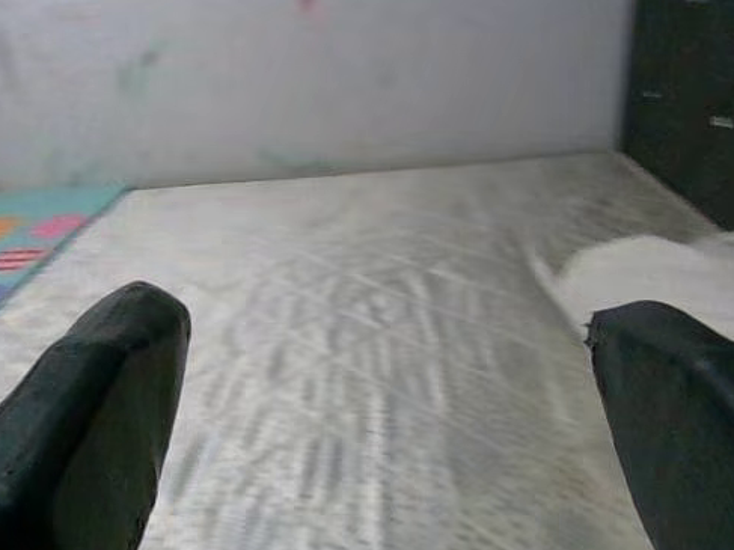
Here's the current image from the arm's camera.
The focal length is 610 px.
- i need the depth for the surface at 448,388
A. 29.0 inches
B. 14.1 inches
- A. 29.0 inches
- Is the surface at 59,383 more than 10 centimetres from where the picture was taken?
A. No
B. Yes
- A. No
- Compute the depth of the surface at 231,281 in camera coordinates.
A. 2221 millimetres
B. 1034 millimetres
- B. 1034 millimetres
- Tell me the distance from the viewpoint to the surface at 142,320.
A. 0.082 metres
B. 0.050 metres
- A. 0.082 metres
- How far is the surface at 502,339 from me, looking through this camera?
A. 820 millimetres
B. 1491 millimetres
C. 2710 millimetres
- A. 820 millimetres
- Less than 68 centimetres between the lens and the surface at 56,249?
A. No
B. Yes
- A. No
